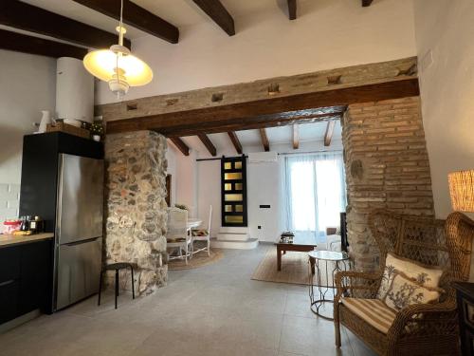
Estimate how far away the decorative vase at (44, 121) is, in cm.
301.4
